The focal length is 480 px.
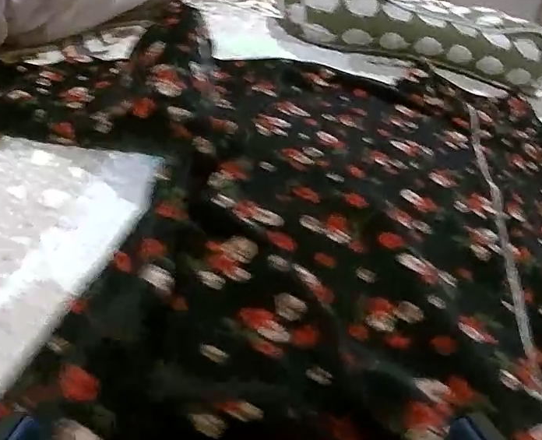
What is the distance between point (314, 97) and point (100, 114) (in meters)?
0.221

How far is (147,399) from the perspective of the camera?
0.544ft

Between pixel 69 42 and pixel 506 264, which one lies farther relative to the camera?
pixel 69 42

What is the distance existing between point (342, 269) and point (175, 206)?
97 mm

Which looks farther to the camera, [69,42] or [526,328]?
[69,42]

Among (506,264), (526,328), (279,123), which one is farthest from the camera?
(279,123)

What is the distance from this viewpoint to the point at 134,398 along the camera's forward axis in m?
0.159

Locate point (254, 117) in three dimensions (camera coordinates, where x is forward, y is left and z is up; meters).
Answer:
(0.376, 0.013, 0.082)

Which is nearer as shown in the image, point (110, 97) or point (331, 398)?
point (331, 398)

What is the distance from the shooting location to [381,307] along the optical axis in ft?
0.795

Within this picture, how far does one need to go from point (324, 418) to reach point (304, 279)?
79 millimetres

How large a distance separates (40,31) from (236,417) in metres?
0.510

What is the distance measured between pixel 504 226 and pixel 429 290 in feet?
0.427

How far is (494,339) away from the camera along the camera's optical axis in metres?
0.227

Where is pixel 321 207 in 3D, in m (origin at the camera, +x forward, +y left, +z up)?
(0.302, -0.032, 0.008)

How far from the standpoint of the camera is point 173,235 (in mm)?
221

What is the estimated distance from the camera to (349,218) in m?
0.297

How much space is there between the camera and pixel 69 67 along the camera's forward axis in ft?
1.332

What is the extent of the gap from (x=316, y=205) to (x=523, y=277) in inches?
5.73

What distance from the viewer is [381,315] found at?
23.8 centimetres

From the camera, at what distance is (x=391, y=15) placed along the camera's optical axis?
0.584 m

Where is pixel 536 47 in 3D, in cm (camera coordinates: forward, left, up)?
(60.9, -39.7, 26.9)

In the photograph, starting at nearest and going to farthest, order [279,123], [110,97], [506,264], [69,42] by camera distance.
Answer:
[506,264] → [110,97] → [279,123] → [69,42]
